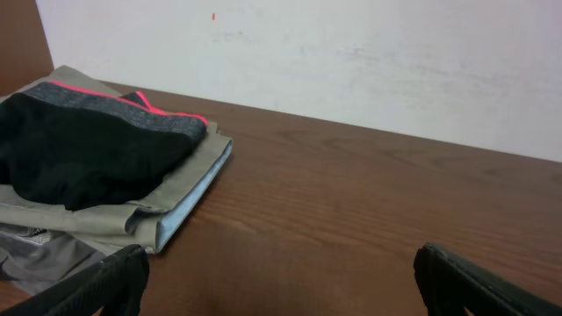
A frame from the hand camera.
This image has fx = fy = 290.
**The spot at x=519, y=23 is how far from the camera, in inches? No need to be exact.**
Somewhere near 19in.

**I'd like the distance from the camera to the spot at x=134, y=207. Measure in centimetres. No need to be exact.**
25cm from the camera.

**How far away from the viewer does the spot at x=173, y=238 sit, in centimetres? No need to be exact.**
Around 30cm.

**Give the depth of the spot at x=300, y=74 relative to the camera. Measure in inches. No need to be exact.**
Looks like 23in.

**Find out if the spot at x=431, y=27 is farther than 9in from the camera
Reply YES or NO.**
YES

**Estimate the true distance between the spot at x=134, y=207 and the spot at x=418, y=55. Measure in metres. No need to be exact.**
My estimate is 0.53m.

